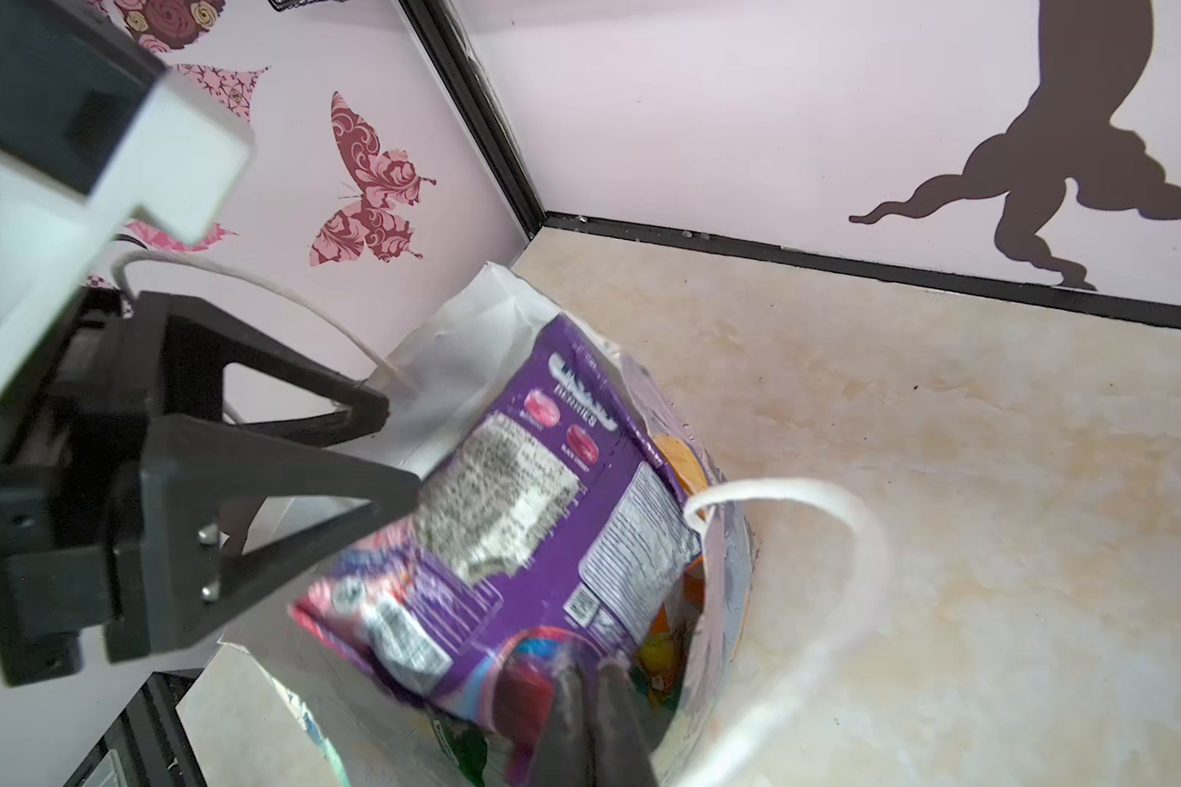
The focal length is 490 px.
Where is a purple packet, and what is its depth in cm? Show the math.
Location: (538, 555)
Endpoints: (434, 471), (634, 652)
Apparent size = sqrt((634 - 434)^2 + (652 - 471)^2) = 270 px
Real size: about 10.8 cm
Distance from the camera = focal length * real size / apparent size = 490 * 10.8 / 270 = 19.6 cm
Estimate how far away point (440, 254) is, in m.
0.69
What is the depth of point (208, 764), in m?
0.47
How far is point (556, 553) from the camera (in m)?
0.20
